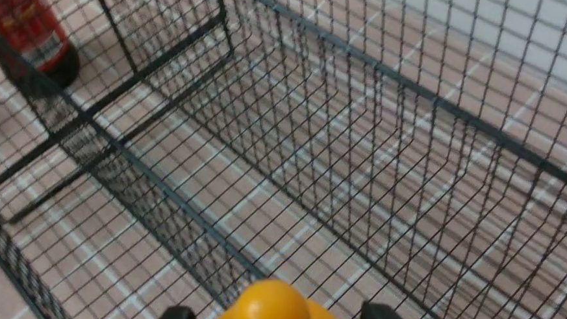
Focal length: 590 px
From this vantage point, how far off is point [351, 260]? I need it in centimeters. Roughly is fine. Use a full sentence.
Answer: Point [351, 260] lies at roughly 38cm from the camera.
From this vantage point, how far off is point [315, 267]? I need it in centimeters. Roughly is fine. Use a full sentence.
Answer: Point [315, 267] lies at roughly 38cm from the camera.
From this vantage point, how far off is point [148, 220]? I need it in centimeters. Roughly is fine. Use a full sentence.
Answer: Point [148, 220] lies at roughly 41cm from the camera.
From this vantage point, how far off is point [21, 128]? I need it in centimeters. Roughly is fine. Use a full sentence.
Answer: Point [21, 128] lies at roughly 49cm from the camera.
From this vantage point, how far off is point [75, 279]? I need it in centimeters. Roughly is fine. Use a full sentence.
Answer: Point [75, 279] lies at roughly 40cm from the camera.
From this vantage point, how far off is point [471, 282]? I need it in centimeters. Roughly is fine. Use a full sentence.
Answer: Point [471, 282] lies at roughly 36cm from the camera.
